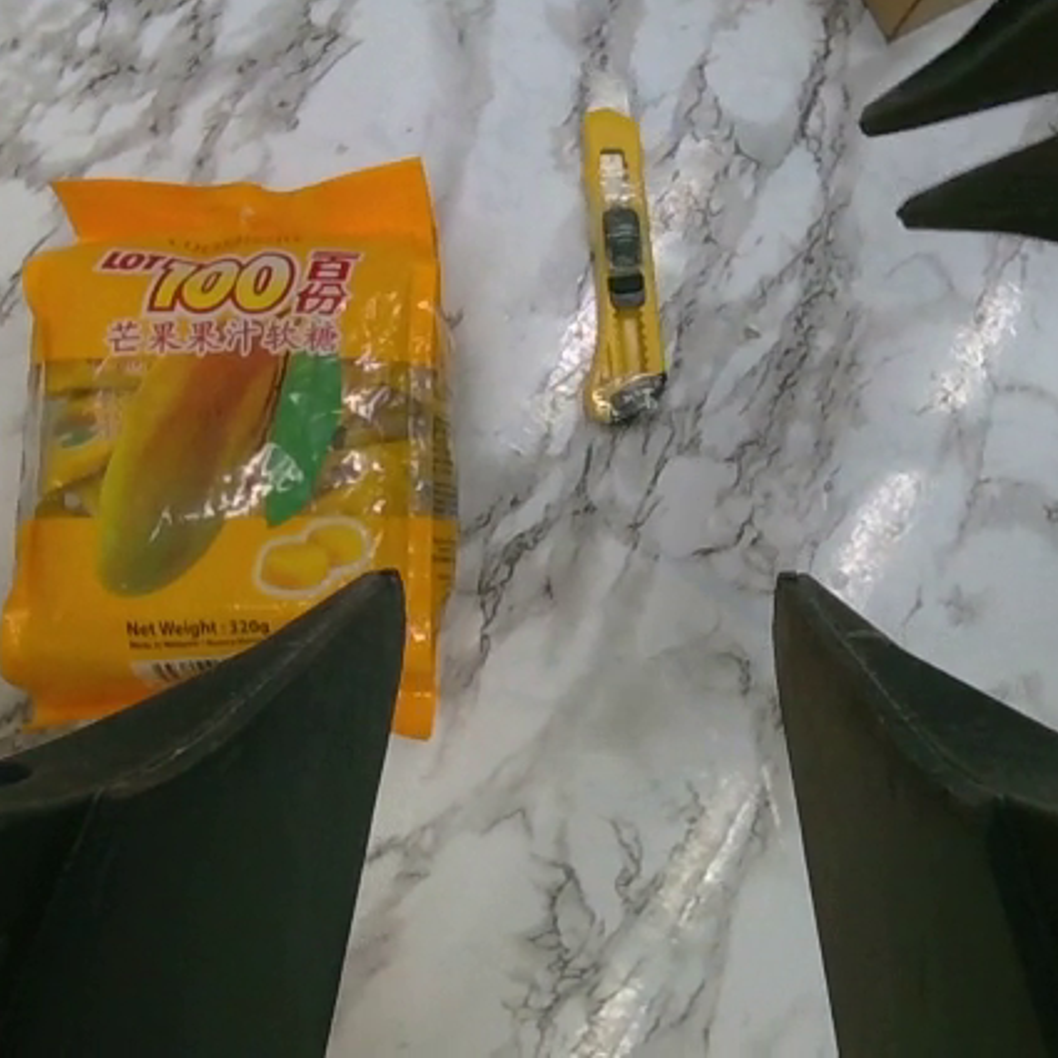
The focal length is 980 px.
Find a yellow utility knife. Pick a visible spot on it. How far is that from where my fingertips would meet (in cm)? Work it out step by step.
Where the fingertips would meet: pixel (584, 595), depth ≈ 14.9 cm
Yellow utility knife: pixel (628, 359), depth ≈ 38.6 cm
Ahead = object depth − fingertip depth = 38.6 − 14.9 = 23.7 cm
Right of the fingertips ≈ 0.7 cm
Down from the fingertips ≈ -6.3 cm
Total distance = √(ahead² + right² + down²) = √(23.7² + 0.7² + (-6.3)²) = 24.5 cm
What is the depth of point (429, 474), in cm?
31.8
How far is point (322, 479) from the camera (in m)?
0.303
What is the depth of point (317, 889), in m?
0.109
